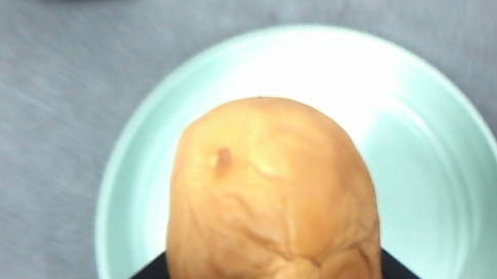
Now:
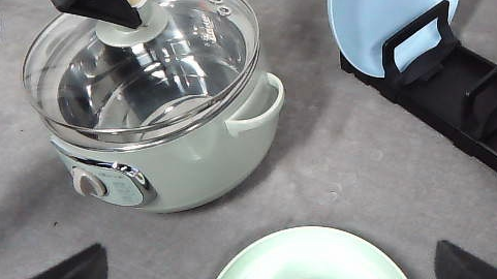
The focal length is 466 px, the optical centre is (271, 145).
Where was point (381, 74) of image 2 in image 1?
out of view
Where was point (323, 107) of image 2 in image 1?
out of view
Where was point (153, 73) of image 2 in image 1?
out of view
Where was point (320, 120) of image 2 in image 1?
out of view
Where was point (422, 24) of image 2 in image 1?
out of view
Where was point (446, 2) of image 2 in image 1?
out of view
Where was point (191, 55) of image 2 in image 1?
out of view
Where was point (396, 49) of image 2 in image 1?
out of view
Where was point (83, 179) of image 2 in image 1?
out of view
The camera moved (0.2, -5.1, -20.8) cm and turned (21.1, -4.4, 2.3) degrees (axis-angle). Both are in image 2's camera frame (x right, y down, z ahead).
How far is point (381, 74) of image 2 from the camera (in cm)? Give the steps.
In image 1: out of view, so can't triangulate
Estimated depth ≈ 56.2 cm
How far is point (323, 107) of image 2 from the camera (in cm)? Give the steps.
In image 1: out of view, so can't triangulate
Estimated depth ≈ 58.7 cm
